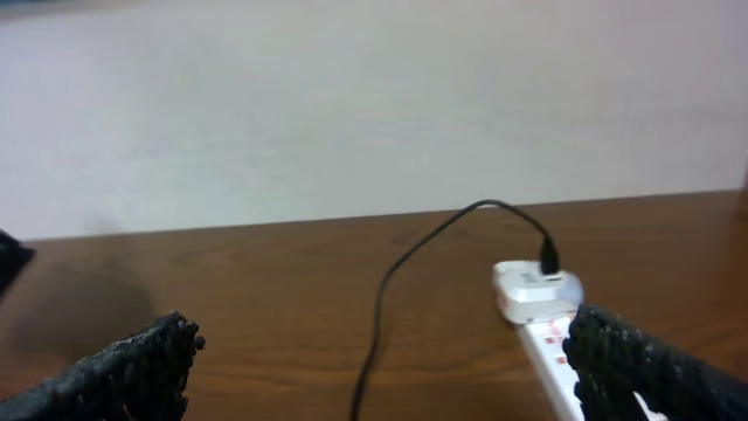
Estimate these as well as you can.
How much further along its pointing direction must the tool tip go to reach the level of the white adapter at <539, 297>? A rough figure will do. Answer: 8 inches
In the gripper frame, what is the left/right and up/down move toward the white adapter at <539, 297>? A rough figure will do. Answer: right 6 inches / down 5 inches
